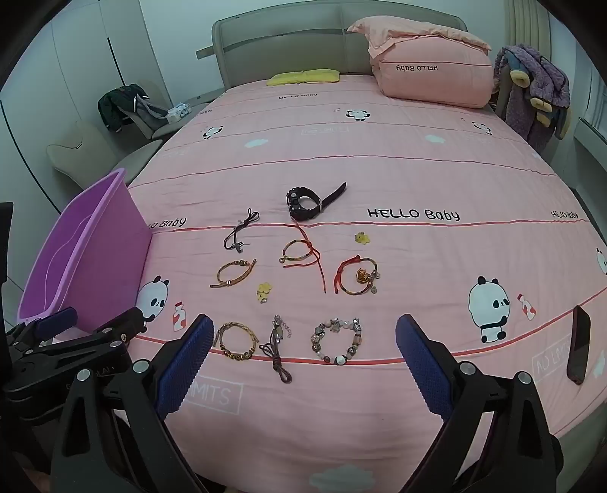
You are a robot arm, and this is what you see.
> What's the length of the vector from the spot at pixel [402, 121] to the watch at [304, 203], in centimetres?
roughly 57.2 centimetres
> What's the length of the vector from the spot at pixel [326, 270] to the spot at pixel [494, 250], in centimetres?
roughly 33.2 centimetres
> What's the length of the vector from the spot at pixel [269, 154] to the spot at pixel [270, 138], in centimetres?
roughly 11.3 centimetres
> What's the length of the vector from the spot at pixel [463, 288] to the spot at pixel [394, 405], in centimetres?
roughly 21.1 centimetres
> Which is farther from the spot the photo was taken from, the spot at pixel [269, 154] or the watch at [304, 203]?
Looks like the spot at pixel [269, 154].
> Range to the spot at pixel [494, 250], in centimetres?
That's 33.9 centimetres.
